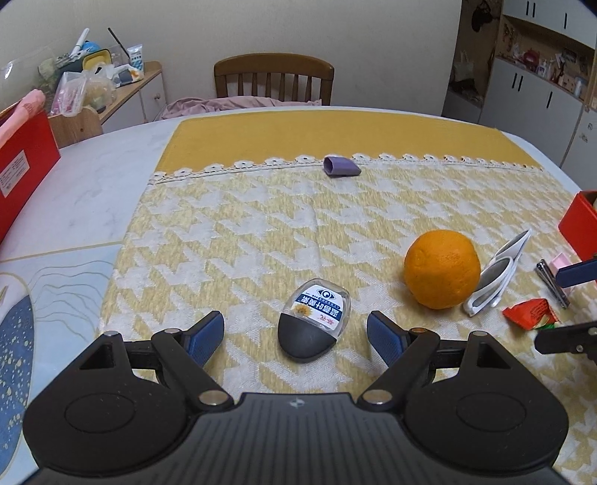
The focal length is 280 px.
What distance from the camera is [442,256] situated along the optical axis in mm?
153

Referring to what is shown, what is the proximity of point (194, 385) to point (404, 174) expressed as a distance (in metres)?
0.309

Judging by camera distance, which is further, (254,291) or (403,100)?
(403,100)

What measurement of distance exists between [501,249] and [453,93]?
3.057 m

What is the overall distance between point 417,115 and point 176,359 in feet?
1.826

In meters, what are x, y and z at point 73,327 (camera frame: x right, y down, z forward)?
(-0.173, 0.061, 0.160)

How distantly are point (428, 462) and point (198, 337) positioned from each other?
10.6cm

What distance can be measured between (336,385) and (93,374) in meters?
0.127

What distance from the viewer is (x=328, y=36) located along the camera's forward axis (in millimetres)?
855

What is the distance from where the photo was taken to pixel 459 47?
78.93 inches

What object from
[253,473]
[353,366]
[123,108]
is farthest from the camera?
[123,108]

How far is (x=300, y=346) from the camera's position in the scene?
5.95 inches

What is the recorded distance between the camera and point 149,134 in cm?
38.1

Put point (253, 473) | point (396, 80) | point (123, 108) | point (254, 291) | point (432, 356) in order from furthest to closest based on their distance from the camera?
point (396, 80) > point (123, 108) > point (254, 291) > point (432, 356) > point (253, 473)

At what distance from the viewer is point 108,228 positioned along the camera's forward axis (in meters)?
0.234

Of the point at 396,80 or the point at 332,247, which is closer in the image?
the point at 332,247

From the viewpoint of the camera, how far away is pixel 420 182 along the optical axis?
11.56 inches

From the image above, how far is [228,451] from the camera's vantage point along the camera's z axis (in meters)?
0.041

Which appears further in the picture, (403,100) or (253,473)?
(403,100)

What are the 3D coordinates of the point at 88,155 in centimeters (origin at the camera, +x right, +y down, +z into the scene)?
(-34.9, -15.8, 35.4)

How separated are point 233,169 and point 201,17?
90.1 centimetres

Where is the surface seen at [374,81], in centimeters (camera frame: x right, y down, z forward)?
(33.9, -72.8, 102.3)

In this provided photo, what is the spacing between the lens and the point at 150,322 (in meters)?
0.168
